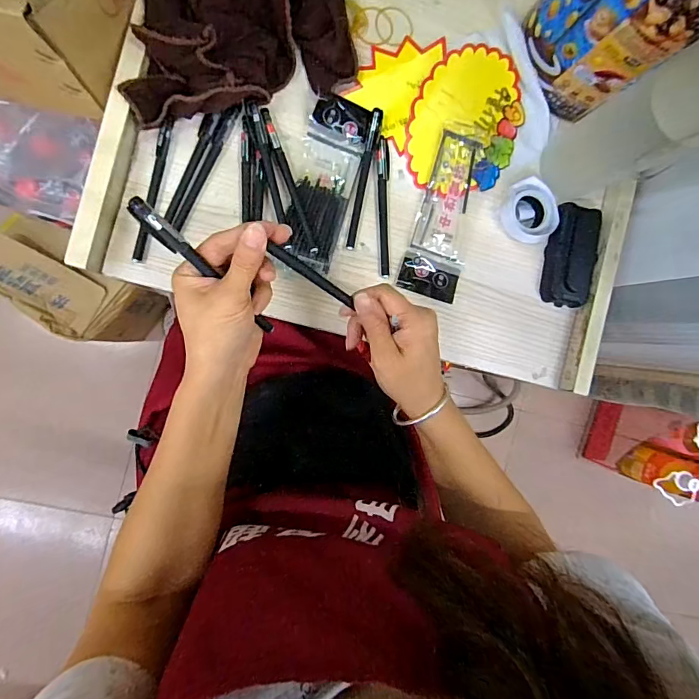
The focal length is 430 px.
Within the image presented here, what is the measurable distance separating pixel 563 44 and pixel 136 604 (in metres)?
0.589

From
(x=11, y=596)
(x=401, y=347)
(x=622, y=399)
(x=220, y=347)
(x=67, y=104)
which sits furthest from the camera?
(x=11, y=596)

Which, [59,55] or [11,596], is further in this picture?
[11,596]

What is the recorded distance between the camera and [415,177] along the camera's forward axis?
1.464 feet

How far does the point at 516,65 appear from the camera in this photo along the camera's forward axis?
0.442 m

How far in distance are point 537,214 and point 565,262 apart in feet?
0.194

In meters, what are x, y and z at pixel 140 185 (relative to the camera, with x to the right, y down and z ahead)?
(-0.197, -0.155, 0.403)

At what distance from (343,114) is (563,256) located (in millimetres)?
271

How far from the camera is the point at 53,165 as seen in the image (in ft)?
1.854

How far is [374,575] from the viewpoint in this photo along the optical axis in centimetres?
27.7

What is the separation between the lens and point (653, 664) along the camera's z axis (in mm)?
221

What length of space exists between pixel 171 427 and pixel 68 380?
101.6 cm

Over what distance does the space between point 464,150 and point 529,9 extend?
0.162 m

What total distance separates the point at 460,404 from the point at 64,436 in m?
1.045

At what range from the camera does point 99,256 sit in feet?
1.287

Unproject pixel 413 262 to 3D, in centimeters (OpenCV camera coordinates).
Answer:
(6.7, -9.1, 45.1)

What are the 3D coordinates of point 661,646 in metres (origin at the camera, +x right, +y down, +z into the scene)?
(0.158, 0.150, 0.226)

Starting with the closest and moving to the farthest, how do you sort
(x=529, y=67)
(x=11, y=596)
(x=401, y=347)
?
1. (x=401, y=347)
2. (x=529, y=67)
3. (x=11, y=596)

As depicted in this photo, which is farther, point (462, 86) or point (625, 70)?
point (462, 86)

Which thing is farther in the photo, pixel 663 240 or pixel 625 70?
pixel 663 240

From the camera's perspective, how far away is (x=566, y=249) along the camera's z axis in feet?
1.514

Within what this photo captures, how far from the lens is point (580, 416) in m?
1.213

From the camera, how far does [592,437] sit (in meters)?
1.217
